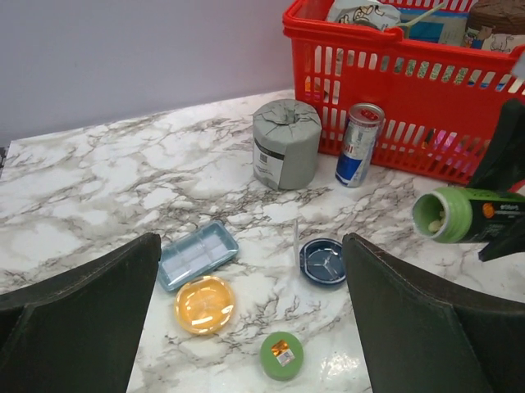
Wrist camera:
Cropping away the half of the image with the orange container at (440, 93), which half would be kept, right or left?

left

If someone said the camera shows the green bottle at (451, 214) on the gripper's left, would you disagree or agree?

disagree

